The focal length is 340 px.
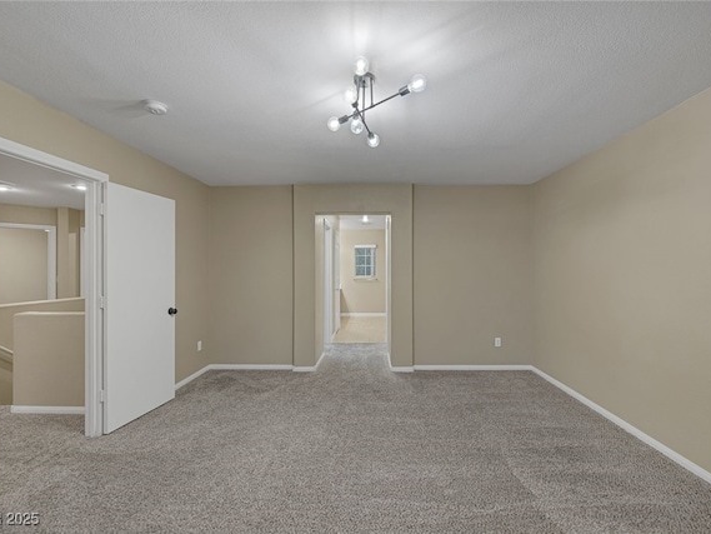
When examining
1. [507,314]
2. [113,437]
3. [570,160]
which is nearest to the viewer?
[113,437]

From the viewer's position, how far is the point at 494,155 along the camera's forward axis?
10.6ft

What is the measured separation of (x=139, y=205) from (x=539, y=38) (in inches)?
131

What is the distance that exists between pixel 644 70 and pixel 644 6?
0.57 meters

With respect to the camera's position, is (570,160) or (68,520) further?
(570,160)

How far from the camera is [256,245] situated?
15.3ft

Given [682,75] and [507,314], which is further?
[507,314]

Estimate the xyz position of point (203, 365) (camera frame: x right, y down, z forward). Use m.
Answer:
(-1.98, 1.29, 4.47)

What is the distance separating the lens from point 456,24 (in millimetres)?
1489

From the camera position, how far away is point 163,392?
3.42m

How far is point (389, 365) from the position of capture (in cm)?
470

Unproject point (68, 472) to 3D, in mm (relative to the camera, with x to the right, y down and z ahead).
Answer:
(-1905, 1364, 2312)

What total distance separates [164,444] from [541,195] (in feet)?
15.4

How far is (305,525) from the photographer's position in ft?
5.82

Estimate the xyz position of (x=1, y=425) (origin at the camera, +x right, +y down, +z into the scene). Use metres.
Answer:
(-3.01, 1.36, 2.99)

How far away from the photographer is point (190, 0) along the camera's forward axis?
141 cm

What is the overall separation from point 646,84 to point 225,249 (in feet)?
14.9

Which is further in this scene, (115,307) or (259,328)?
(259,328)

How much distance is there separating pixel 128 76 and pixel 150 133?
0.91 metres

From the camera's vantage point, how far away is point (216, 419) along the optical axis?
10.1 ft

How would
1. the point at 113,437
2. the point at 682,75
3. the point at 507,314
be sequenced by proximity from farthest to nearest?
the point at 507,314 > the point at 113,437 > the point at 682,75

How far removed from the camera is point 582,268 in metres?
3.29

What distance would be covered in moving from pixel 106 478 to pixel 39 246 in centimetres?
678
